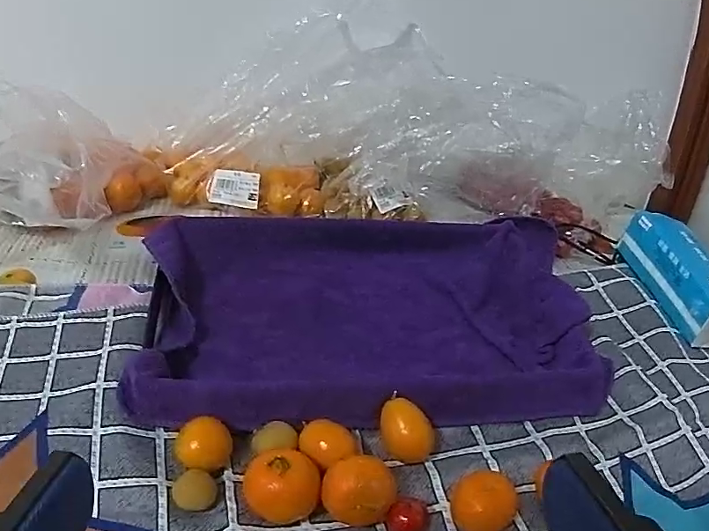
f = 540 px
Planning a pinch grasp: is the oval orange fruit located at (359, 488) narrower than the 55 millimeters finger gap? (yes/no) Yes.
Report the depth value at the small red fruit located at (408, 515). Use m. From the lens, the small red fruit located at (408, 515) is about 0.282 meters away.
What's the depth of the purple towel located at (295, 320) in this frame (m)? Relative to the camera, the purple towel located at (295, 320) sits at a depth of 0.427 meters.
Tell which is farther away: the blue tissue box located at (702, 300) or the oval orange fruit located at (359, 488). Of the pair the blue tissue box located at (702, 300) and the oval orange fruit located at (359, 488), the one farther out is the blue tissue box.
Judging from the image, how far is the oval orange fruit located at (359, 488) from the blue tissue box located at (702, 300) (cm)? Straight-line distance, the oval orange fruit located at (359, 488) to the blue tissue box located at (702, 300): 38.1 centimeters.
